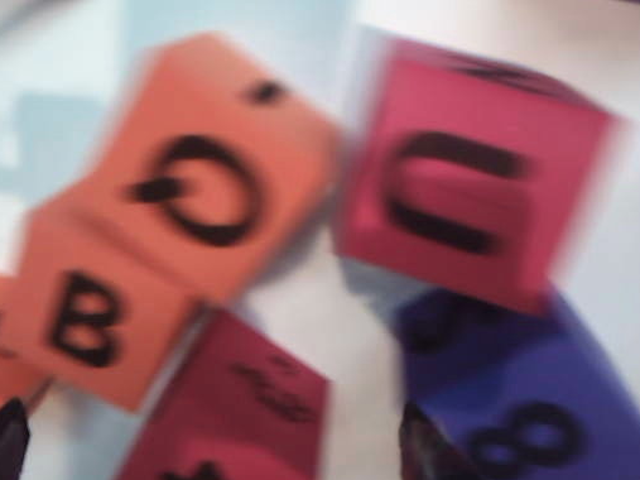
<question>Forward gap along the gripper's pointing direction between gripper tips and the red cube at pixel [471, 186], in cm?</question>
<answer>around 5.0 centimeters</answer>
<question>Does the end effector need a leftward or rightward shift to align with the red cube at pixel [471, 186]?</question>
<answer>right</answer>
